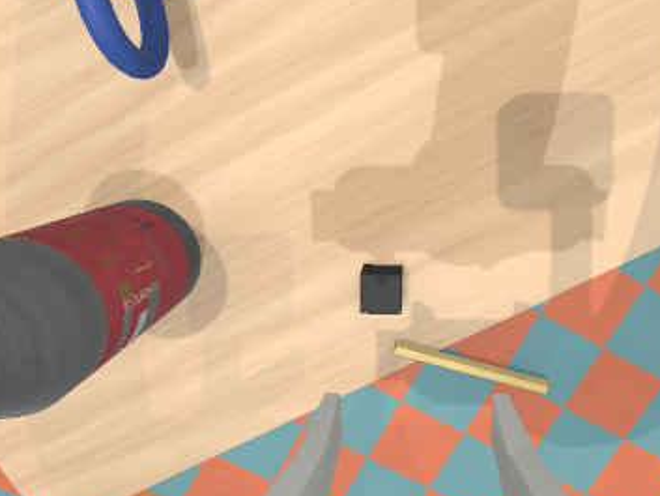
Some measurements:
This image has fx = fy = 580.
**Question:** Could you check if the bottle at (0,330) is closer to the camera than 37cm?
**Answer:** Yes

**Question:** Can you tell how far the block at (382,289) is from the camera?
**Answer:** Approx. 24.7cm

**Question:** How far off is the surface at (545,377) from whoever took this picture?
**Answer:** Approx. 26.5cm

**Question:** I want to know how far the surface at (195,438) is from the camera.
**Answer:** Approx. 29.6cm

